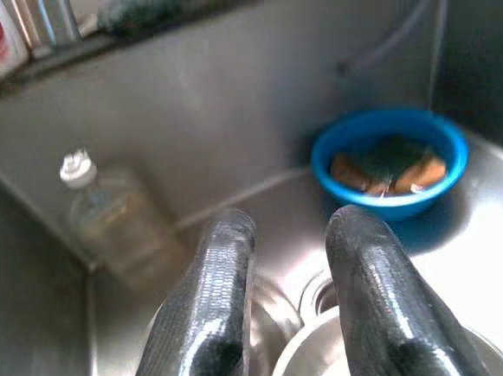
Measuring sideways from the white bottle seen at [119, 224], which edge of the frame, left or right, could a ruler reach in the shortest distance?
Options: right | left
Answer: left
To lose sight of the blue dish seen at [359, 130] as quickly as possible by panning, which way should the camera go, right or left?
Options: right | left
Answer: left
Once the photo is flipped left to right, which side of the frame holds the white bottle seen at [119, 224], left or right?
Options: right | left
Answer: right
